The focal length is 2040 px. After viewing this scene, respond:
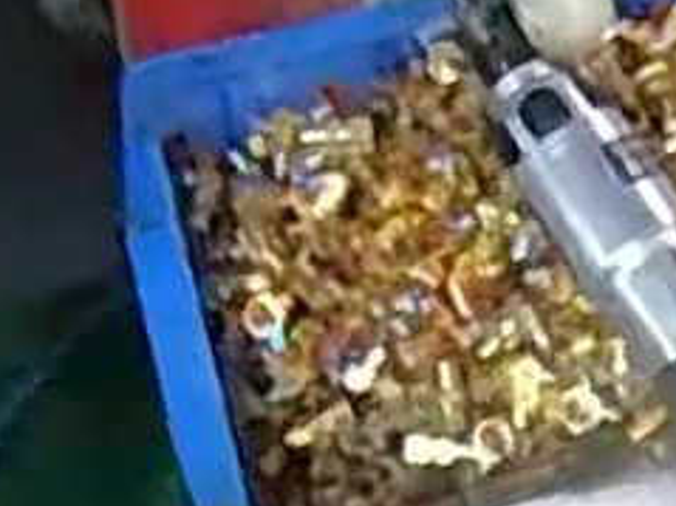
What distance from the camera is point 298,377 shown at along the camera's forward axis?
680mm

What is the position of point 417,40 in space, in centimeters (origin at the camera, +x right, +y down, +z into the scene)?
(2.7, -7.2, 68.7)

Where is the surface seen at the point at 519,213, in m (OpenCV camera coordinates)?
(0.060, -0.013, 0.678)

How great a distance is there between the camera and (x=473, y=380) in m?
0.675

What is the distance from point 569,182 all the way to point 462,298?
6.7 cm

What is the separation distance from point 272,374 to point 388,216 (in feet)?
0.215

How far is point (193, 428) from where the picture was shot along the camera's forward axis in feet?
2.088

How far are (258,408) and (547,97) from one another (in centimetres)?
14.1

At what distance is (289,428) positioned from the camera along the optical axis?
2.230ft

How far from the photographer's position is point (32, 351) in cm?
154.6

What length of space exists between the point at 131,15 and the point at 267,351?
167mm

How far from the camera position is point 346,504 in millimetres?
681

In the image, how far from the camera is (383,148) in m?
0.686

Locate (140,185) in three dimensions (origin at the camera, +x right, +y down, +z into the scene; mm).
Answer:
(-64, -22, 667)

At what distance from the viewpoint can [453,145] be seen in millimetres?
683

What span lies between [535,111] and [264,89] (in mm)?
103

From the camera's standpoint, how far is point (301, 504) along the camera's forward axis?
2.233ft

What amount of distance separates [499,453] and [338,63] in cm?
14.2
